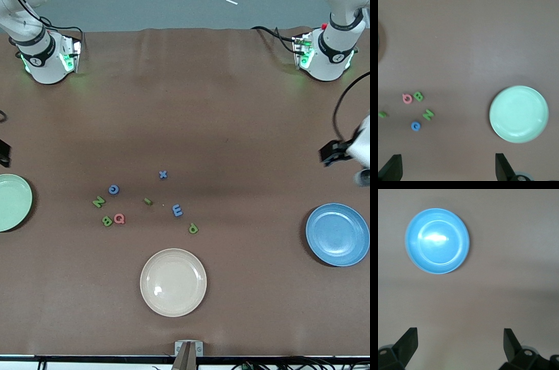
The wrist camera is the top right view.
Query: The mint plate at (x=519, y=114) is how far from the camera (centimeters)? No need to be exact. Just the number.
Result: 56
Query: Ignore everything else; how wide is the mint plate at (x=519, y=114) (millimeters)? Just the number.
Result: 203
